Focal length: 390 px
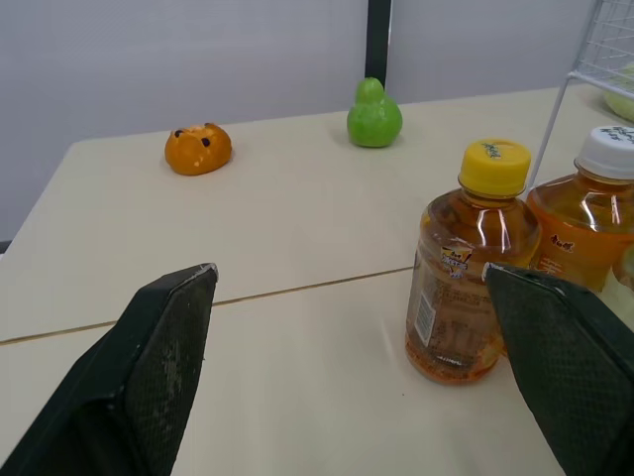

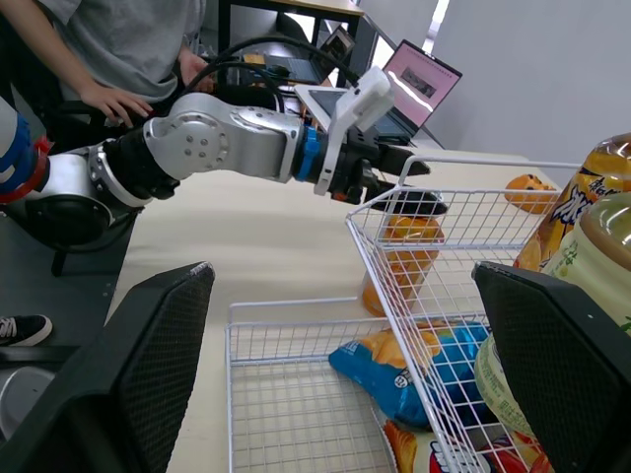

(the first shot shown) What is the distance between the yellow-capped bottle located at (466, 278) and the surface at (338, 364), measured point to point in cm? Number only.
11.3

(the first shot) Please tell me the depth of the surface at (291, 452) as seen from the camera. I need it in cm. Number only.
22.2

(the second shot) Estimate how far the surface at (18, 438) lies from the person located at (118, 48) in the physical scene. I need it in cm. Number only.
121.6

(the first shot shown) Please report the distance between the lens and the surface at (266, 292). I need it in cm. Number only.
32.2

